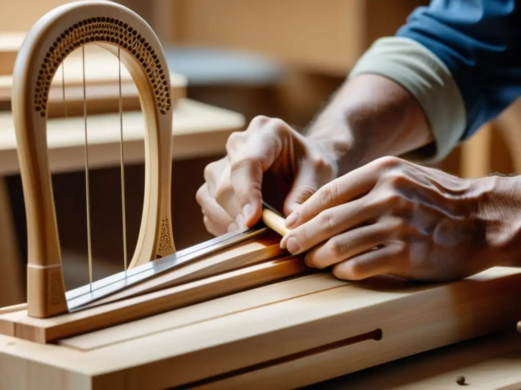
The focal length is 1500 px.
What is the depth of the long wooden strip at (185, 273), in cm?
129.4
